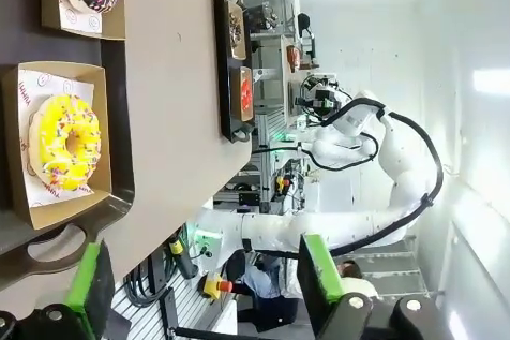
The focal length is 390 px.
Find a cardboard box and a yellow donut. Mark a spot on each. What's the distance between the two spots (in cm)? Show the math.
Cardboard box: at (46, 216), depth ≈ 35.8 cm
Yellow donut: at (65, 128), depth ≈ 35.0 cm
Offset across the image ≈ 9.1 cm
Depth offset = 35.8 - 35.0 = 0.8 cm
Total distance = sqrt(offset across the image^2 + depth offset^2) = sqrt(9.1^2 + 0.8^2) = 9.1 cm
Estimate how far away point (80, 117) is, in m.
0.370
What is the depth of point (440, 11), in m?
3.752
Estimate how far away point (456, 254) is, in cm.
336.3
